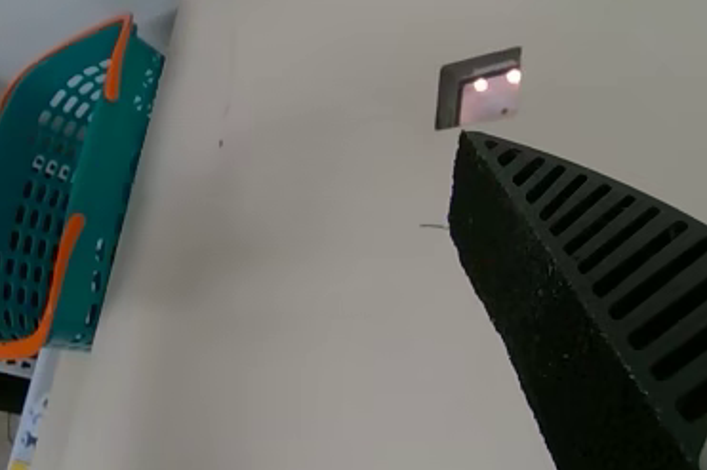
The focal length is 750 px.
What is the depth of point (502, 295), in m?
0.097
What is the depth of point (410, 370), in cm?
46.2
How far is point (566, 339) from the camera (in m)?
0.079
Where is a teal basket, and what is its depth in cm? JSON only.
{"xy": [54, 181], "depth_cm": 97.1}
